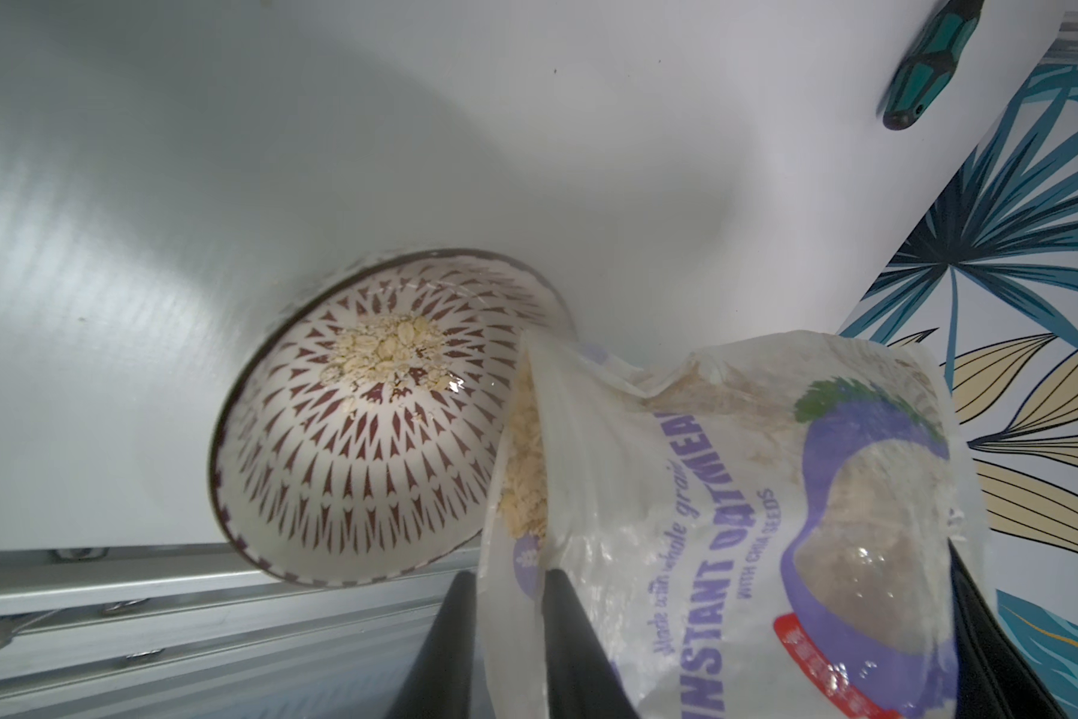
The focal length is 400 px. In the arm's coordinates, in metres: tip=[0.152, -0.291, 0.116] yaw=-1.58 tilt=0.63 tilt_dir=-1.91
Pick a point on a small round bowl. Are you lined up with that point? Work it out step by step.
Small round bowl: pixel (319, 498)
Going straight down, the gripper lands at: (375, 375)
Offset right in the picture ≈ -0.032 m
Offset up in the picture ≈ -0.022 m
Picture right, in the arm's axes = (cos(yaw), sin(yaw)) = (cos(-1.58), sin(-1.58)) = (-0.009, -1.000)
Picture up, in the arm's axes = (-sin(yaw), cos(yaw)) = (1.000, -0.009)
Move = offset right * picture right + offset up * picture up = -0.032 * (-0.009, -1.000) + (-0.022) * (1.000, -0.009) = (-0.022, 0.032) m
Target = tip + move = (0.152, -0.291) + (-0.022, 0.032) = (0.130, -0.259) m
Distance to move = sqrt((-0.022)^2 + 0.032^2) = 0.039 m
Lined up (within 0.02 m)? 0.039 >= 0.02, so no
